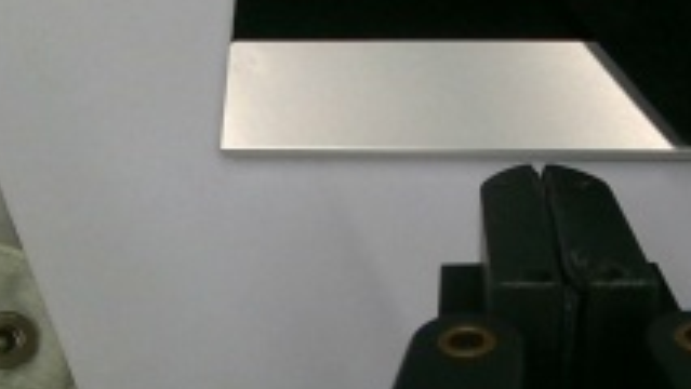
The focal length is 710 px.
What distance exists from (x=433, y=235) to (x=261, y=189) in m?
0.046

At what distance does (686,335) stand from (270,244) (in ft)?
0.426

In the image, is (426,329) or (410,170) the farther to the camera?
(410,170)

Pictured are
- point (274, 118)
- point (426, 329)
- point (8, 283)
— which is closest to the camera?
point (426, 329)

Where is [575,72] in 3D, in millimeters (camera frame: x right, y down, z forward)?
(60, -32, 175)

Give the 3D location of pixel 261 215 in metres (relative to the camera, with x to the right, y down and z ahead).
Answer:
(-0.020, 0.005, 0.187)

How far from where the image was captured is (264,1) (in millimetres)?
193

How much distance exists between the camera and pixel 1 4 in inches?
8.30

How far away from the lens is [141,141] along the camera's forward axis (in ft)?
0.644

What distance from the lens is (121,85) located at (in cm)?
20.0

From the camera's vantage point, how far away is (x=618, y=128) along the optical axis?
17.1 centimetres

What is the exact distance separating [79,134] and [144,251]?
37 mm

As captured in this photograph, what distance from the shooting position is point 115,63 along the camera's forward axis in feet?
0.661

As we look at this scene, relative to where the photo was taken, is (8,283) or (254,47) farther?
(8,283)

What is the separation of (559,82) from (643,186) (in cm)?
3.4

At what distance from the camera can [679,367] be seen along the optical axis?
0.061 m

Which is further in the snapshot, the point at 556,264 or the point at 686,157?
the point at 686,157

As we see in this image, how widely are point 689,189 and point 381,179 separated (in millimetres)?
79

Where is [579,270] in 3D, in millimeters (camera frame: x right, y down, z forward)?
(25, 8, 73)

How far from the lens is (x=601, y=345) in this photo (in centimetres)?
7.1

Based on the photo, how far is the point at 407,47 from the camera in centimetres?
18.5

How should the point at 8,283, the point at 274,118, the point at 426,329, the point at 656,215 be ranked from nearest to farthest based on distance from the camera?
1. the point at 426,329
2. the point at 656,215
3. the point at 274,118
4. the point at 8,283

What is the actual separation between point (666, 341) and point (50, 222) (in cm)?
16.9
